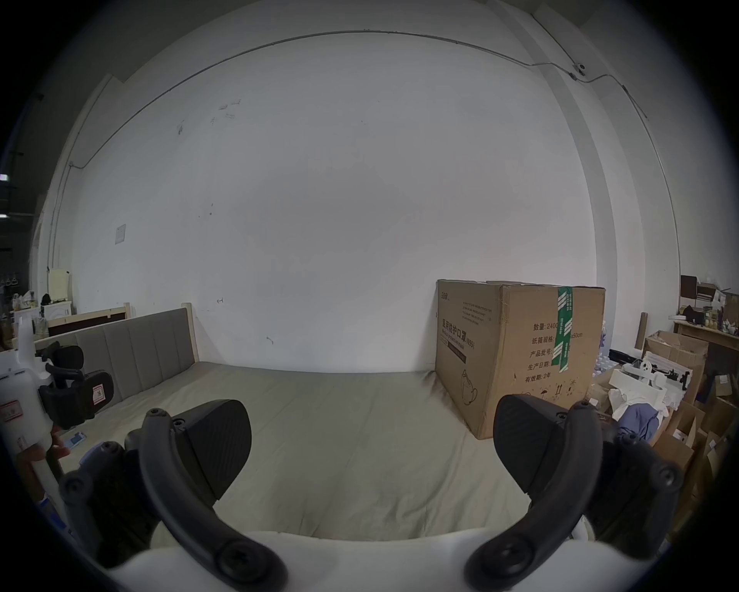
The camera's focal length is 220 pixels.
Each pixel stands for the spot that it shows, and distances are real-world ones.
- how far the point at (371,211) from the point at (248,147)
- 0.923 m
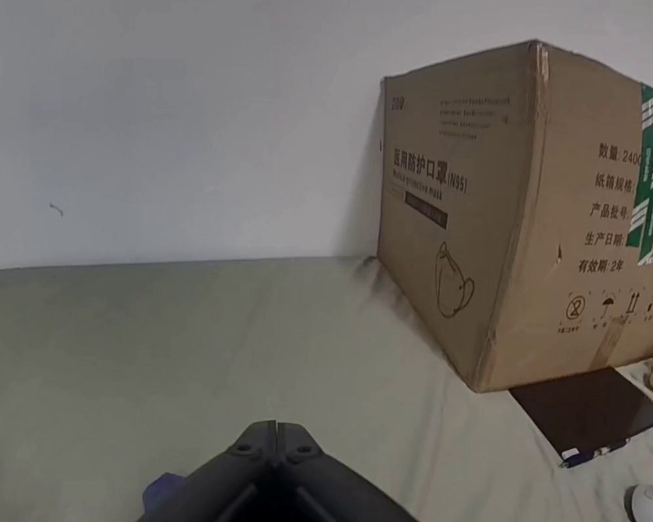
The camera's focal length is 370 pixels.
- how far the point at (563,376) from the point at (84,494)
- 0.724 m
